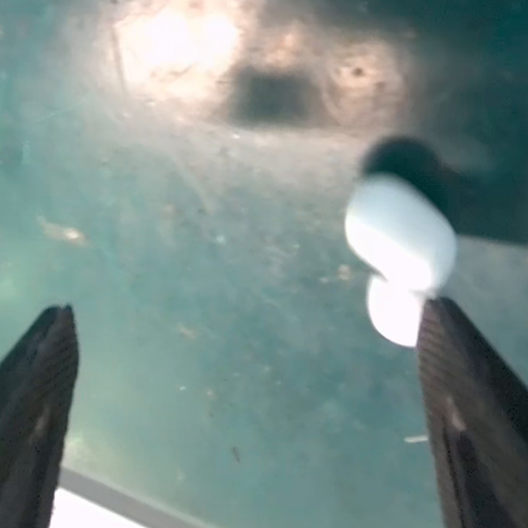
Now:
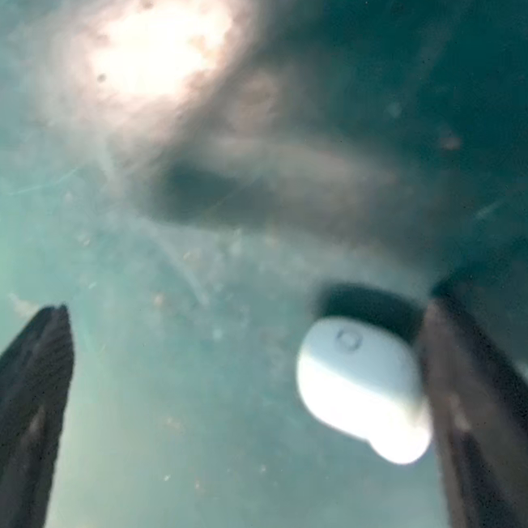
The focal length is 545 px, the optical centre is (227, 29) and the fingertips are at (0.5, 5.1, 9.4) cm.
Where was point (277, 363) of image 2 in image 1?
[275, 260]
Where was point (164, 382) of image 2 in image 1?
[177, 291]
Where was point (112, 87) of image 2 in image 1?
[124, 10]
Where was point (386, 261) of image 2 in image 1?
[364, 151]
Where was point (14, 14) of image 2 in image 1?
out of view
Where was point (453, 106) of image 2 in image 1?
out of view
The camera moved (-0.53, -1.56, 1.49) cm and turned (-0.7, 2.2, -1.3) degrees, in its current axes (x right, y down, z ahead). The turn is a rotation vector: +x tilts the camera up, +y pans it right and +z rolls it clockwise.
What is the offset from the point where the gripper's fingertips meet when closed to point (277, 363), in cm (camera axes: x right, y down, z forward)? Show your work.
Same point in image 1: (275, 260)
Lens distortion: small
Without the rotation = (275, 260) rotated by (0.7, -2.2, 1.3) degrees = (249, 252)
Disparity in y = 252 - 363 = -111 px
Pixels from centre = 252 - 29 = 223 px
Depth = (focal length * move down - pixels from centre * move ahead) / disparity = (545 * (-1.56) - 223 * 1.49) / (-111) = (-850.2 - 332.27) / (-111) = -1182.47 / (-111) = 10.7 cm
Right of the camera: about 1.0 cm
Down from the camera: about 6.2 cm
Offset = (right, down, depth) - fingertips = (1.0, 6.2, 10.7) - (0.5, 5.1, 9.4) = (0.5, 1.1, 1.3) cm
Between the fingers? maybe
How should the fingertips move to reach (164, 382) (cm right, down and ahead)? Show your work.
Same point in image 1: (177, 291)
Lens distortion: small
Without the rotation = (177, 291) rotated by (0.7, -2.2, 1.3) degrees = (150, 283)
Disparity in y = 283 - 382 = -99 px
Pixels from centre = 283 - 29 = 254 px
Depth = (focal length * move down - pixels from centre * move ahead) / disparity = (545 * (-1.56) - 254 * 1.49) / (-99) = (-850.2 - 378.46) / (-99) = -1228.66 / (-99) = 12.4 cm
Right of the camera: about -1.4 cm
Down from the camera: about 7.5 cm
Offset = (right, down, depth) - fingertips = (-1.4, 7.5, 12.4) - (0.5, 5.1, 9.4) = (-1.9, 2.4, 3.0) cm
Between the fingers? no
